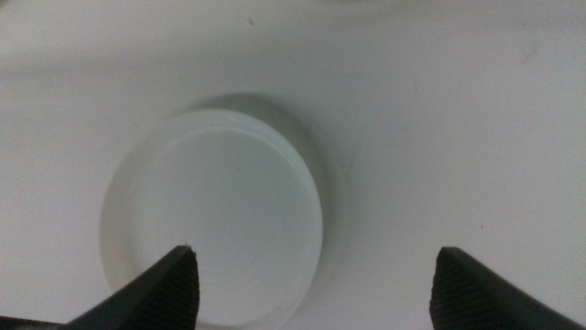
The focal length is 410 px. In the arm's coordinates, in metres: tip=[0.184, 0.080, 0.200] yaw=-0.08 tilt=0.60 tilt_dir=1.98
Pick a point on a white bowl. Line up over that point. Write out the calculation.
White bowl: pixel (215, 215)
Where the gripper would land: (385, 252)
Offset right in the picture ~ -0.128 m
Offset up in the picture ~ 0.026 m
Picture right, in the arm's axes = (cos(yaw), sin(yaw)) = (cos(-0.08), sin(-0.08)) = (0.997, -0.080)
Picture up, in the arm's axes = (-sin(yaw), cos(yaw)) = (0.080, 0.997)
Move = offset right * picture right + offset up * picture up = -0.128 * (0.997, -0.080) + 0.026 * (0.080, 0.997) = (-0.126, 0.036) m
New position = tip + move = (0.184, 0.080) + (-0.126, 0.036) = (0.058, 0.116) m
Length of the move = sqrt((-0.126)**2 + 0.036**2) = 0.131 m
Lined up before the move (within 0.02 m)? 0.131 >= 0.02, so no
